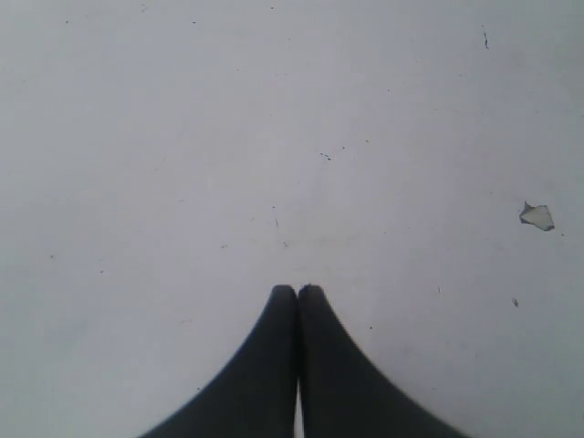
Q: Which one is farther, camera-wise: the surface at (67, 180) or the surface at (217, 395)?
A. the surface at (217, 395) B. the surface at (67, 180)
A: B
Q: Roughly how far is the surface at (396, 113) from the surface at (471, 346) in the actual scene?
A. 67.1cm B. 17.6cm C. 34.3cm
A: B
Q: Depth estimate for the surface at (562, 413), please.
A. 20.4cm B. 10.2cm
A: A
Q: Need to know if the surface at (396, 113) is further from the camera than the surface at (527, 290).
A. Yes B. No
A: A
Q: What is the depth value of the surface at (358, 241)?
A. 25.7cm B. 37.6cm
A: A
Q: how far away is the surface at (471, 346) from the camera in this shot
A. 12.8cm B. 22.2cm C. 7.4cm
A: B
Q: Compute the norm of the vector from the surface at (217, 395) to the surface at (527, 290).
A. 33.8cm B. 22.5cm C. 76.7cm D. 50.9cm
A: B
